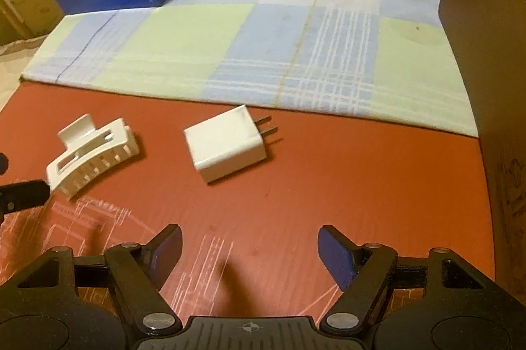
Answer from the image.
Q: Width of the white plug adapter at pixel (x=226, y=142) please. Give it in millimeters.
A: Approximately 52 millimeters
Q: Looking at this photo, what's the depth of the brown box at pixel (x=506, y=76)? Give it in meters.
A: Approximately 0.155 meters
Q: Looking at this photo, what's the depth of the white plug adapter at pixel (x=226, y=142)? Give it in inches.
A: Approximately 8.7 inches
